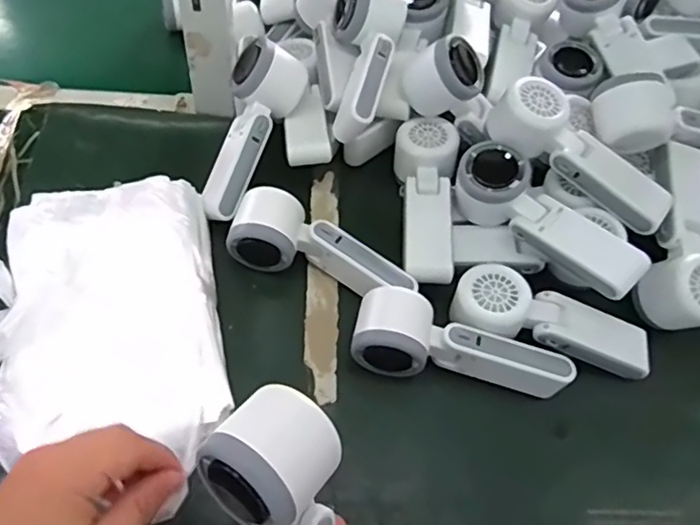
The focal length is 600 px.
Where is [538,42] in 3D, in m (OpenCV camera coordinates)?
(0.190, -0.223, 0.623)

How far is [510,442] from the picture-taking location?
46.8cm

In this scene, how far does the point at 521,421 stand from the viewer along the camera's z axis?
1.570 feet

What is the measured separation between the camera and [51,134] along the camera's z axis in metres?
0.565

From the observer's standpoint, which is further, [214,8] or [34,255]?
[214,8]

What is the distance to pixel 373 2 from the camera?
54.6 centimetres

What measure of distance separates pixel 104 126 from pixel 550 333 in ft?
1.475

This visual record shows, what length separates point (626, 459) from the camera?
0.464 m

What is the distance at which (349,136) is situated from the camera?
54.5 cm

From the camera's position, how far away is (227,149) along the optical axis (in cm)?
53.7

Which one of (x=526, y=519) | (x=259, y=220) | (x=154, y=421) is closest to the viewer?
(x=154, y=421)

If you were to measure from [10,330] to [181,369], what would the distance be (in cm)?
12.7

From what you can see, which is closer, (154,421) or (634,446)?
(154,421)

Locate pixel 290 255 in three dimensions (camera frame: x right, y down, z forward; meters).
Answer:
(-0.051, -0.006, 0.504)

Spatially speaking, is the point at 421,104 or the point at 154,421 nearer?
the point at 154,421

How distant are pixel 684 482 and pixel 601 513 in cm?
6.7

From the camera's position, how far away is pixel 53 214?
0.473 m

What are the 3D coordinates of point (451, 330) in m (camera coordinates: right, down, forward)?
(0.077, 0.052, 0.466)

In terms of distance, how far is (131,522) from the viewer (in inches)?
11.91

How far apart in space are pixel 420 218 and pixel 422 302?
8.1cm

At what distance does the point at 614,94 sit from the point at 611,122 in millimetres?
25

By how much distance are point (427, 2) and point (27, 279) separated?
17.73 inches

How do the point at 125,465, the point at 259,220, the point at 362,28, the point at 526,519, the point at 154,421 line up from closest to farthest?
1. the point at 125,465
2. the point at 154,421
3. the point at 526,519
4. the point at 259,220
5. the point at 362,28
